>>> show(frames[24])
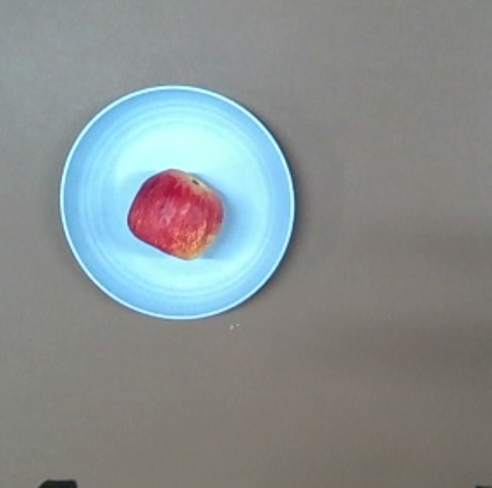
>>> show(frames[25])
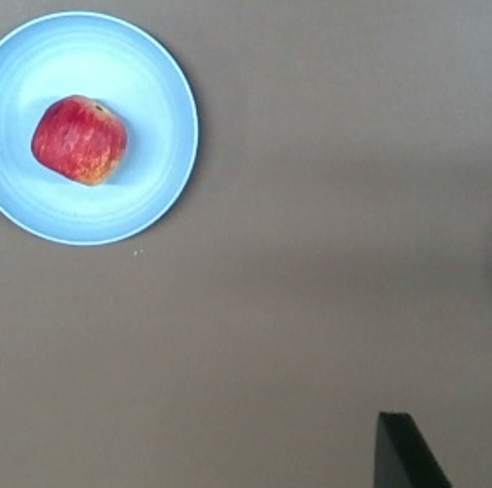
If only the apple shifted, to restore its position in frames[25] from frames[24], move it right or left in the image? left
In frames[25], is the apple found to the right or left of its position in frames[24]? left
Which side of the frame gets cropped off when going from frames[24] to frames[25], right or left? left
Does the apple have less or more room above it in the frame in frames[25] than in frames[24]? less
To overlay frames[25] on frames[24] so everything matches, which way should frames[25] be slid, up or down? down
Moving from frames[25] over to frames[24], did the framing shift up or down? up
